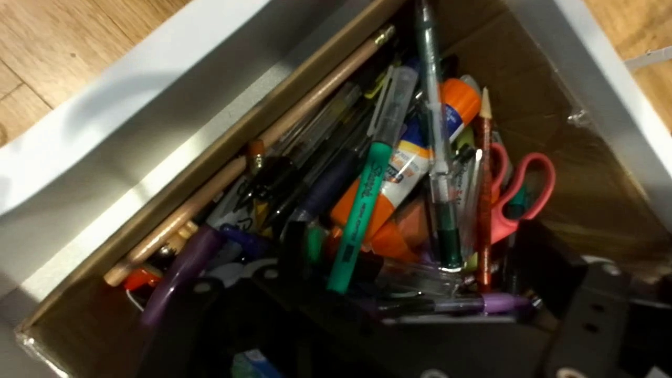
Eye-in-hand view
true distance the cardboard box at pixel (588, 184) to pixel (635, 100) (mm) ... 53
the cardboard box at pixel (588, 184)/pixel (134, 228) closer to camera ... pixel (134, 228)
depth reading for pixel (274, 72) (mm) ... 255
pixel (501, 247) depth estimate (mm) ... 229
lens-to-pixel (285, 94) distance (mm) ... 168
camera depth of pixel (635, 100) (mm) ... 176
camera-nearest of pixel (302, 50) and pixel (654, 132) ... pixel (654, 132)
